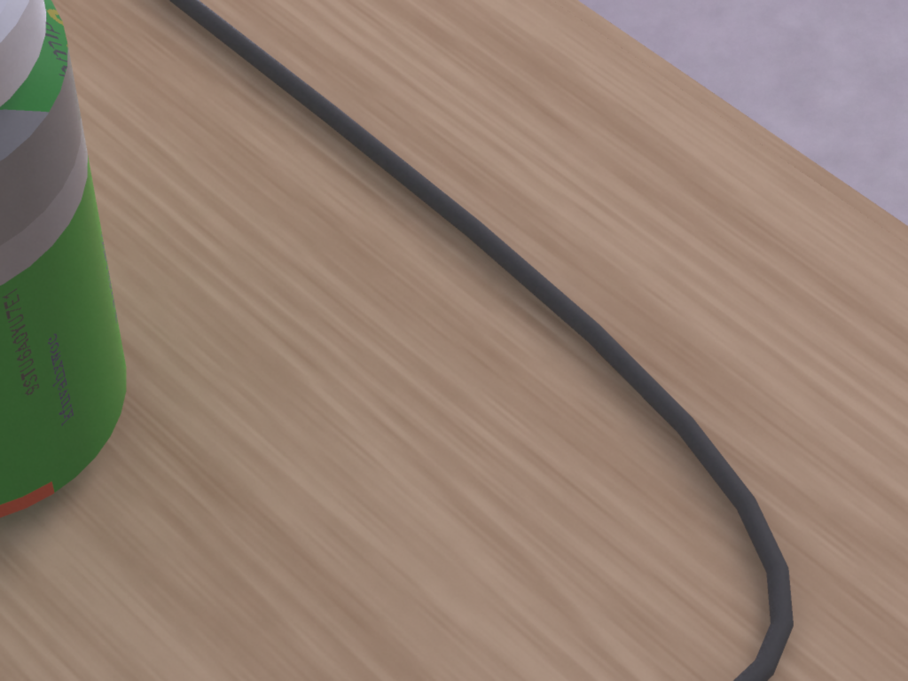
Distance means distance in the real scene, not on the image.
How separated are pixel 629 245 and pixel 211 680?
0.409 feet

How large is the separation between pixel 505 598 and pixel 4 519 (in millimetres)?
91

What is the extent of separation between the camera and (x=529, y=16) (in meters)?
0.512

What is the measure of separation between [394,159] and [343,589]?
10.1cm

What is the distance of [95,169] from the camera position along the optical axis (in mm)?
484

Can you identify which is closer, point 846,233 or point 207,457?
point 207,457

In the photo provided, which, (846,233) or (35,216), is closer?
(35,216)

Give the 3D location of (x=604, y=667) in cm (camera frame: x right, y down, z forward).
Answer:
(2.6, 5.6, 40.7)

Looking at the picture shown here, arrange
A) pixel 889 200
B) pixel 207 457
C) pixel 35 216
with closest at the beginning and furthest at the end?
pixel 35 216, pixel 207 457, pixel 889 200

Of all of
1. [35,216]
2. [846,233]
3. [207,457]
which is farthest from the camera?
[846,233]

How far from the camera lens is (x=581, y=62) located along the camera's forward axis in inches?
19.80

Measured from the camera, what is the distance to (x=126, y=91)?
49.8 cm

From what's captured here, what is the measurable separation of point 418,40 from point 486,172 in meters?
0.041

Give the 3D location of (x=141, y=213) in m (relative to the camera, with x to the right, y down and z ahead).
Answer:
(-0.062, -0.025, 0.476)

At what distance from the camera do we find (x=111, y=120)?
493 millimetres

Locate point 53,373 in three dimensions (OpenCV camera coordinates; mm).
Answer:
(-68, 6, 404)

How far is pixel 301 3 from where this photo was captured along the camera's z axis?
0.515 meters

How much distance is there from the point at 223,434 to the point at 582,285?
7.6cm

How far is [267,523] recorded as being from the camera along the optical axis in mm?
427

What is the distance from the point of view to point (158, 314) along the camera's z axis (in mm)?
459

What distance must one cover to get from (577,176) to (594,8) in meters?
2.352

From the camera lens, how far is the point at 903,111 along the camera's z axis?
105.84 inches

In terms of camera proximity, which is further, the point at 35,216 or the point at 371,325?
the point at 371,325
